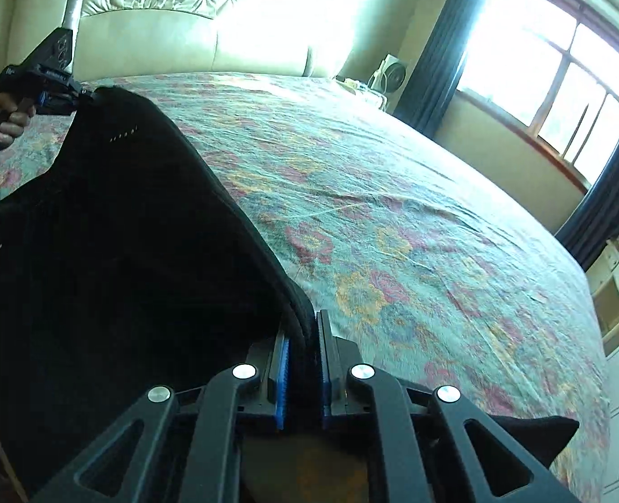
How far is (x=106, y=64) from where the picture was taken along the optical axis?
644 millimetres

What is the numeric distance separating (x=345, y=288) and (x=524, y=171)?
2914 mm

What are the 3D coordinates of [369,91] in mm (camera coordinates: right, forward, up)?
(468, 1854, 1242)

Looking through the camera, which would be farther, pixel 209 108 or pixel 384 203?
pixel 209 108

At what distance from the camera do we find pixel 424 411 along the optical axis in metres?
0.061

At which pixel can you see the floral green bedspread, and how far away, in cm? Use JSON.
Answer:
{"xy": [393, 228], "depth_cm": 49.1}

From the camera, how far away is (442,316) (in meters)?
0.367

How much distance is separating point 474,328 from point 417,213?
0.945 feet

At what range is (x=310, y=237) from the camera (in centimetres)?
39.8

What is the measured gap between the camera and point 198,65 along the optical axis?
92.7 cm

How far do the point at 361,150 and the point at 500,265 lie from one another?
0.489 metres

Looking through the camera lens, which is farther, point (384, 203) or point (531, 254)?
point (531, 254)

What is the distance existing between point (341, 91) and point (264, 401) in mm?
1710

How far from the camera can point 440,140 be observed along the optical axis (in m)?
2.573

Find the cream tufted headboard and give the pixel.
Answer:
(169, 12)

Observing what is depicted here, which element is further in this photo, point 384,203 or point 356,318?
point 384,203

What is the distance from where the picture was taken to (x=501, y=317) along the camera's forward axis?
0.412 m

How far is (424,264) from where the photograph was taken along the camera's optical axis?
44.4 centimetres

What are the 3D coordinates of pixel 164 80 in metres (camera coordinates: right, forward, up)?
(-0.527, 0.765, 0.622)
